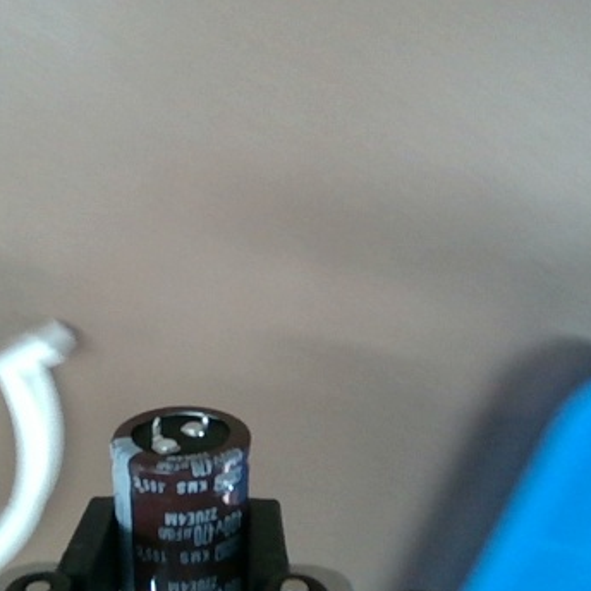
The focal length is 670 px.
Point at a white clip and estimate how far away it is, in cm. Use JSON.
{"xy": [35, 452], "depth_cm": 28.7}
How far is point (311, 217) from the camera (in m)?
0.276
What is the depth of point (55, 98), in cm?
26.2
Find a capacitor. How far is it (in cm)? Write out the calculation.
Pixel: (182, 528)
Edge pixels: (119, 530), (244, 530)
Size in the image = 244 - 119 = 125 px
Actual size ~ 2.7 cm
Distance = focal length * actual size / size in the image = 670 * 2.7 / 125 = 14.5 cm
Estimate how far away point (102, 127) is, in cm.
26.6
